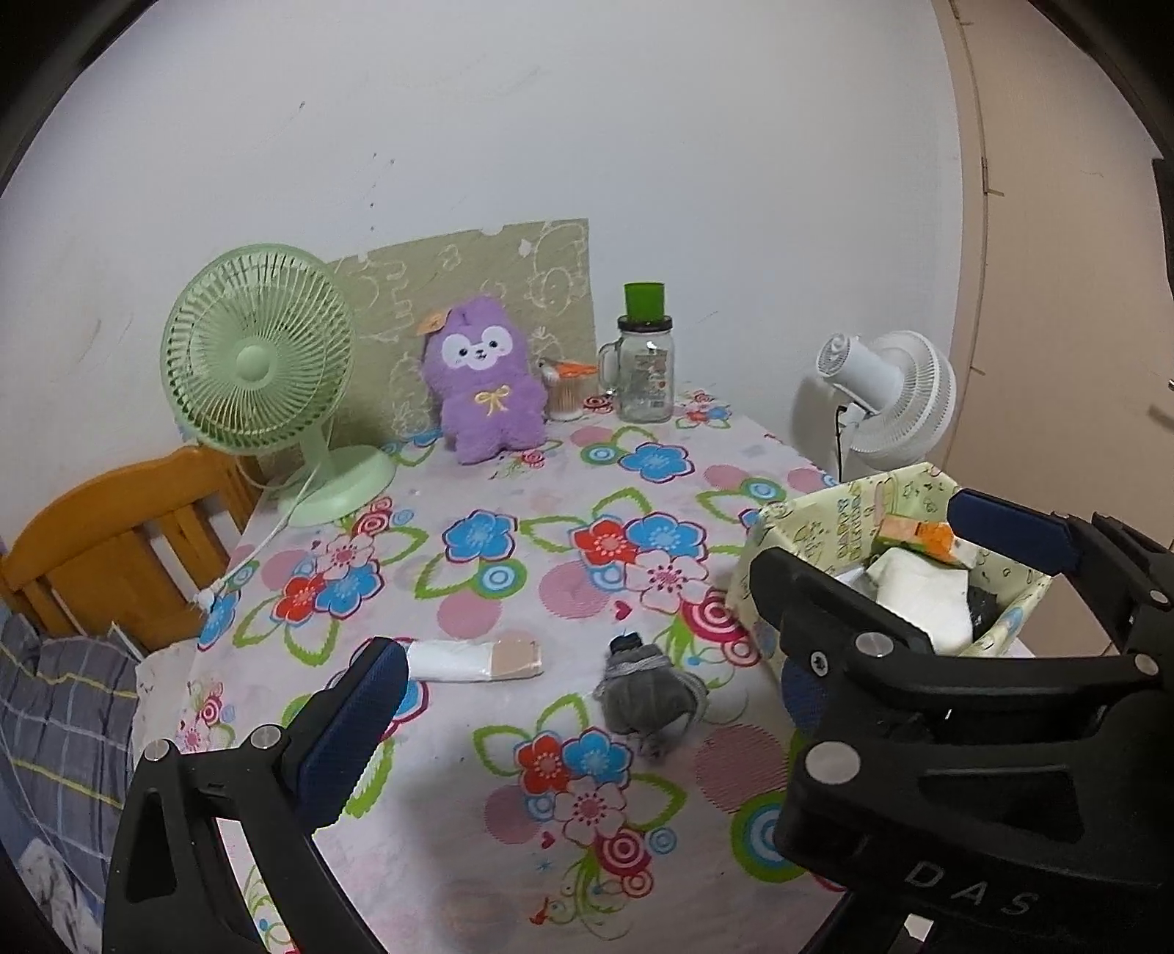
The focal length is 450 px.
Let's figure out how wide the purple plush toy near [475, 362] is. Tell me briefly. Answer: Close to 0.118 meters.
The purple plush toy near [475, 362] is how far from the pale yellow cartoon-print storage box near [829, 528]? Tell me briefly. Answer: 0.433 meters or so.
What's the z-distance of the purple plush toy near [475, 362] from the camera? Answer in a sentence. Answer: Its depth is about 0.519 meters.
